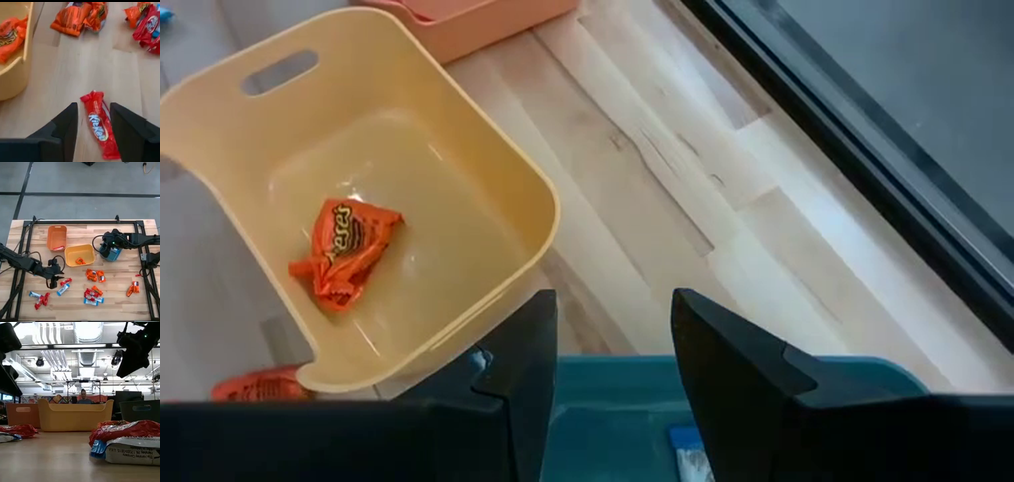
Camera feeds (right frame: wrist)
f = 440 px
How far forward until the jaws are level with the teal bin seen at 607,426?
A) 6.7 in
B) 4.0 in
B
